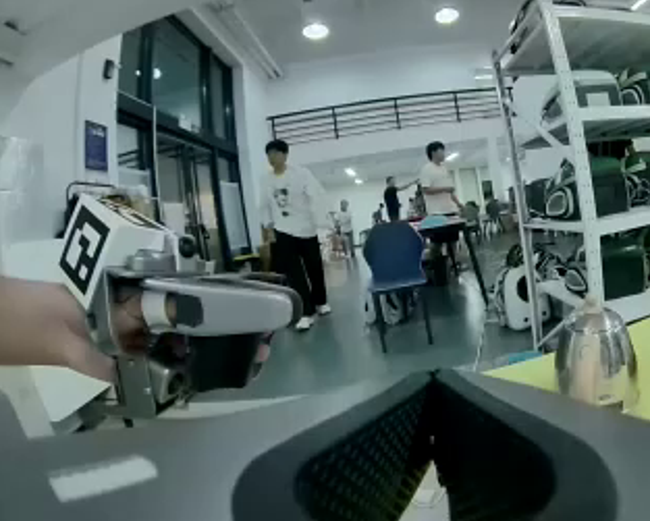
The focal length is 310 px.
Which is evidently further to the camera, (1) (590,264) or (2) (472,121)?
(2) (472,121)

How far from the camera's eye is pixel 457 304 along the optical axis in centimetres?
265.7

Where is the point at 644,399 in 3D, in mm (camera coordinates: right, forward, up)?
(561, 374, -297)

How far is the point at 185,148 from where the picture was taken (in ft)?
17.091

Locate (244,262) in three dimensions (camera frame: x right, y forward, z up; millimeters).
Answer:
(-1575, 6434, -51)

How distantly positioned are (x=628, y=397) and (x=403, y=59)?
7.544 m

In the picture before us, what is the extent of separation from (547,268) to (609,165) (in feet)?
3.746

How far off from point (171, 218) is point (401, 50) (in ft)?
18.918

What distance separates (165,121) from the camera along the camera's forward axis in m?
4.484

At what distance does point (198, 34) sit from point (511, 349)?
6.718m

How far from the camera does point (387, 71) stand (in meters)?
6.232

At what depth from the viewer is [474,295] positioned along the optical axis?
274.1cm

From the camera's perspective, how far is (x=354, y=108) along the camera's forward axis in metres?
6.542

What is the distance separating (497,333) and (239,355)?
80.14 inches

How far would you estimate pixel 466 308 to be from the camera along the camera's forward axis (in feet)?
8.236

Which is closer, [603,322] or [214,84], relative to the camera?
[603,322]

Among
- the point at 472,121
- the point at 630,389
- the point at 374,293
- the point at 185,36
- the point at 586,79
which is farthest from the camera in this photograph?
the point at 472,121

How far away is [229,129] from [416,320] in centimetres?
587.5

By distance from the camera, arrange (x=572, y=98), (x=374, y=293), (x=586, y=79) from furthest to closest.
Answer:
(x=374, y=293) > (x=586, y=79) > (x=572, y=98)

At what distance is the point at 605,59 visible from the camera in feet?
3.301

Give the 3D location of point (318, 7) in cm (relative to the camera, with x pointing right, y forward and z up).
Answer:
(-41.6, 473.6, 442.7)

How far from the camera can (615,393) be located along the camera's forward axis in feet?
1.148

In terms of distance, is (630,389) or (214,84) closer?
(630,389)
